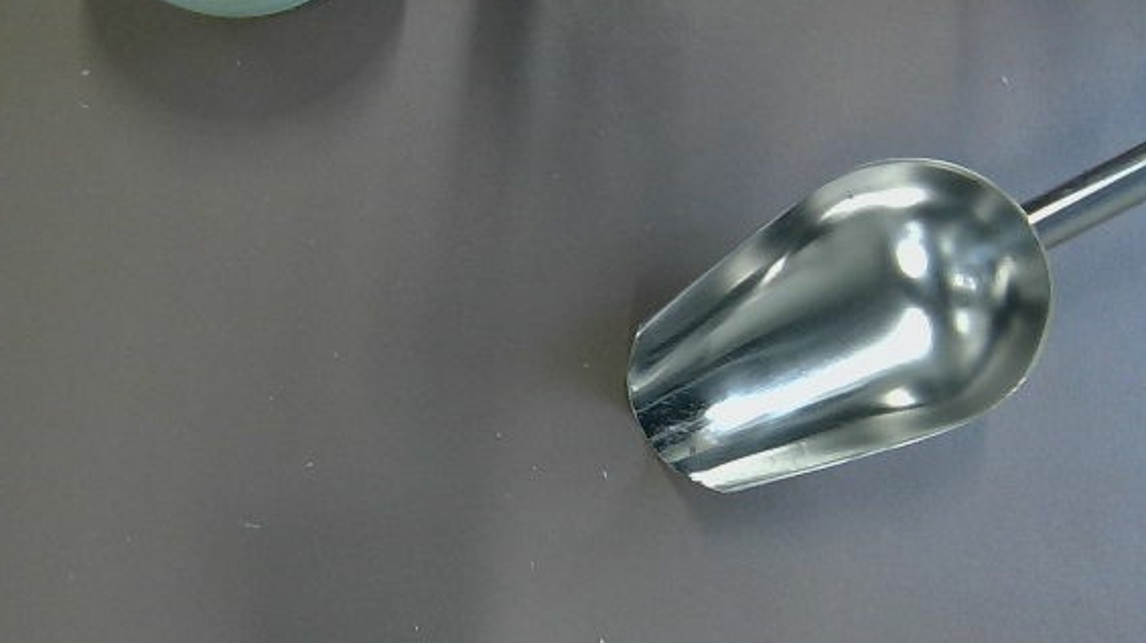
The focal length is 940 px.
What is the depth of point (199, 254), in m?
0.379
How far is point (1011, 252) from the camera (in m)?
0.324
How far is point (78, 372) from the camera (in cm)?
37.5
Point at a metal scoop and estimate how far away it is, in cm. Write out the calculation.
Pixel: (883, 313)
Edge pixels: (854, 172), (940, 430)
Apparent size = sqrt((940 - 854)^2 + (430 - 172)^2) = 272 px
Physical size: about 9.9 cm
Depth = focal length * physical size / apparent size = 940 * 9.9 / 272 = 34.2 cm
